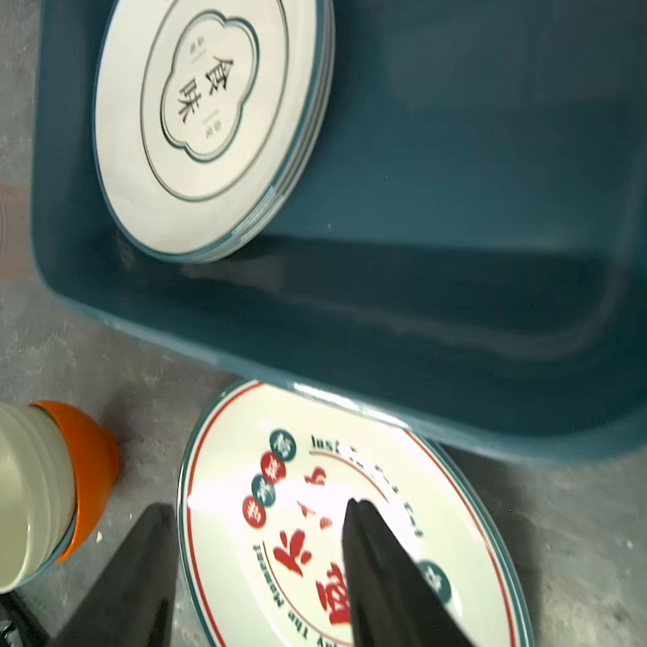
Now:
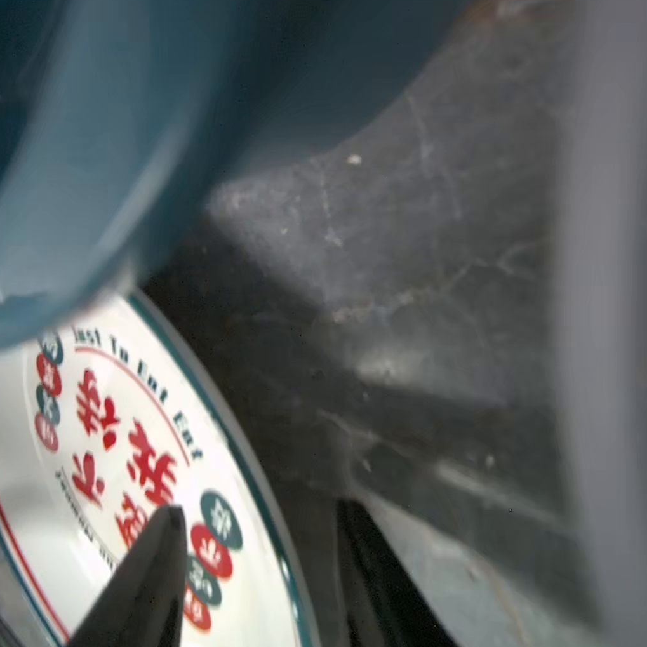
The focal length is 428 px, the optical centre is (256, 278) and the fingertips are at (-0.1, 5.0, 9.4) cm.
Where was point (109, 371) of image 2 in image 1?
[343, 471]
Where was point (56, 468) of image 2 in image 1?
[256, 542]
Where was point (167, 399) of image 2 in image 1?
[399, 493]
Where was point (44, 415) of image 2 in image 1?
[256, 499]
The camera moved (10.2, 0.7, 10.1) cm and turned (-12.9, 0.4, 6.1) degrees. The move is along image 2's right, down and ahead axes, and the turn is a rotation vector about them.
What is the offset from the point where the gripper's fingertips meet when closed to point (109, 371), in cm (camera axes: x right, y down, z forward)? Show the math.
Match in image 1: (343, 471)
Lens distortion: small
Without the rotation = (343, 471) rotated by (12.9, -0.4, -6.1) degrees = (348, 355)
Parallax in x = 348 - 109 = 239 px
Pixels from centre = 348 - 256 = 92 px
Depth = (focal length * move right - pixels from centre * move ahead) / parallax = (428 * 10.2 - 92 * 10.1) / 239 = (4365.6 - 929.2) / 239 = 3436.4 / 239 = 14.4 cm
Right of the camera ~ -4.9 cm
Down from the camera ~ 2.9 cm
Offset = (right, down, depth) - fingertips = (-4.9, 2.9, 14.4) - (-0.1, 5.0, 9.4) = (-4.8, -2.1, 5.0) cm
Between the fingers? no
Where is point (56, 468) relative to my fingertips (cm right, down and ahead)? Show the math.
Match in image 1: (256, 542)
Lens distortion: small
Without the rotation = (256, 542) rotated by (12.9, -0.4, -6.1) degrees = (274, 422)
Parallax in x = 274 - 56 = 218 px
Pixels from centre = 274 - 256 = 18 px
Depth = (focal length * move right - pixels from centre * move ahead) / parallax = (428 * 10.2 - 18 * 10.1) / 218 = (4365.6 - 181.8) / 218 = 4183.8 / 218 = 19.2 cm
Right of the camera ~ -9.0 cm
Down from the camera ~ 8.0 cm
Offset = (right, down, depth) - fingertips = (-9.0, 8.0, 19.2) - (-0.1, 5.0, 9.4) = (-8.9, 3.0, 9.8) cm
Between the fingers? no
